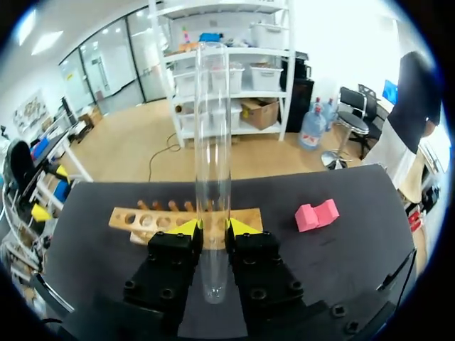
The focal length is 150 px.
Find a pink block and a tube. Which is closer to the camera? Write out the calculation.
Pink block: at (307, 220), depth ≈ 21.8 cm
Tube: at (212, 106), depth ≈ 8.6 cm
Comparison: 8.6 < 21.8
Closer to the camera: tube
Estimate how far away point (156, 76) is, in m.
2.669
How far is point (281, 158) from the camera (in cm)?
144.4
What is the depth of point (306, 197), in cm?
29.0
